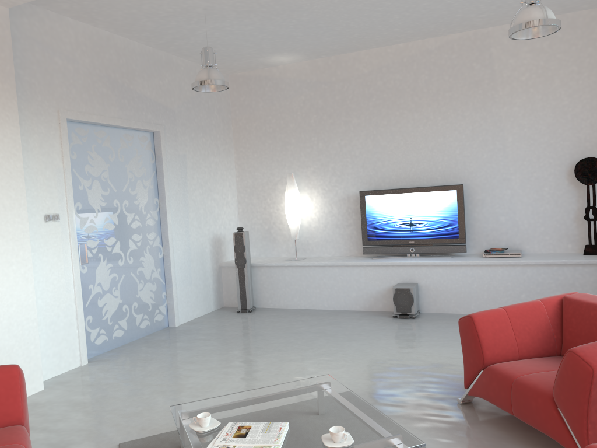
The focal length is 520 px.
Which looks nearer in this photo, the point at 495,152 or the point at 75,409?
the point at 75,409

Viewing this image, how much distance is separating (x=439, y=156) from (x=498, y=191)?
87cm

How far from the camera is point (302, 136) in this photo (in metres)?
7.59

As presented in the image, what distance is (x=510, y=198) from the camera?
652 cm

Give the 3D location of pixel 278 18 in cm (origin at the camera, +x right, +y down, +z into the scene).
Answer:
(-22, -224, 566)

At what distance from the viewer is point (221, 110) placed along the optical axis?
780 centimetres

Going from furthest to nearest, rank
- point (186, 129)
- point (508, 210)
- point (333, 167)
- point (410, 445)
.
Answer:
point (333, 167) > point (186, 129) > point (508, 210) > point (410, 445)

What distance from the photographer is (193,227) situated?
702 cm

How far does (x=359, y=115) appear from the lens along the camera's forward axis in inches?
285

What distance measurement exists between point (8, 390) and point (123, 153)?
140 inches

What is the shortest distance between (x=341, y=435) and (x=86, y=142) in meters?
4.27

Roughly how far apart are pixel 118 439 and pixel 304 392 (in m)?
1.31

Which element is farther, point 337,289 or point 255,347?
point 337,289

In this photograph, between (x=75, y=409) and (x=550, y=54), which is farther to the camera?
(x=550, y=54)

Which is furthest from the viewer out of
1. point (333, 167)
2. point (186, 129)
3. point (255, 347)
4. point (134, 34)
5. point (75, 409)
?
point (333, 167)

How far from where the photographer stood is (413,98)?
22.7 ft

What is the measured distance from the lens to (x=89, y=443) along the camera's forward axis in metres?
3.45

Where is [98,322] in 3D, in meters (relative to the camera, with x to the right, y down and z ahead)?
(-2.14, 1.06, 5.54)

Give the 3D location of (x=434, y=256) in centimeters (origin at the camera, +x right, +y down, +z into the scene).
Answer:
(174, 42, 664)

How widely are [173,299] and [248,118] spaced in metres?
3.04

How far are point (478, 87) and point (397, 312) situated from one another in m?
3.03

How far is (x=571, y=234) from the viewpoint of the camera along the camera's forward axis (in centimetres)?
628

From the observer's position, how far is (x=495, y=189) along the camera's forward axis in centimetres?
658
